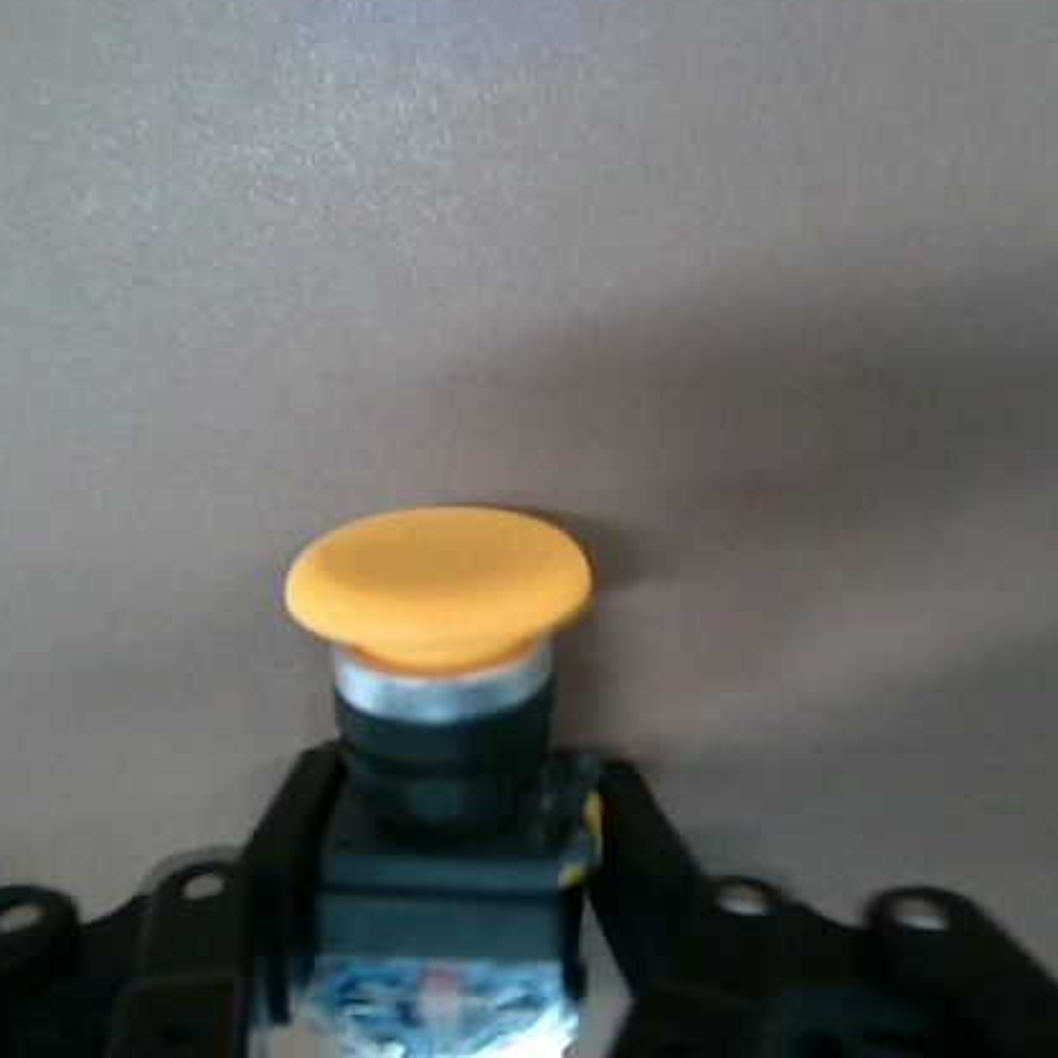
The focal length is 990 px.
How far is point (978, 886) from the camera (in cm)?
14.6
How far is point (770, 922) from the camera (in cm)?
11.3
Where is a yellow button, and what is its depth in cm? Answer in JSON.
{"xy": [427, 589], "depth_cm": 11.9}
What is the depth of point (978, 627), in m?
0.14
